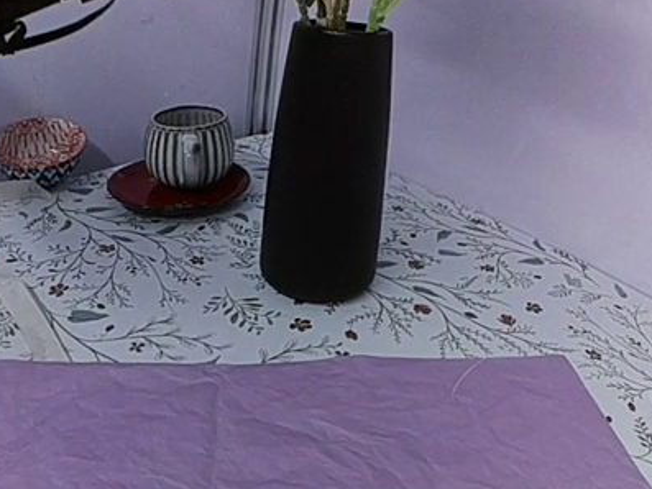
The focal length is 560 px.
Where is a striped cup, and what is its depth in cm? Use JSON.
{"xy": [189, 150], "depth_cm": 51.0}
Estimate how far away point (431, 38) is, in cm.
60.8
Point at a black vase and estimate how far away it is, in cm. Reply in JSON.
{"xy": [326, 191], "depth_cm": 39.7}
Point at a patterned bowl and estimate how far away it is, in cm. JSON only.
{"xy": [40, 150], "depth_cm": 55.8}
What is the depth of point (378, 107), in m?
0.375
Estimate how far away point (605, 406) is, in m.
0.393
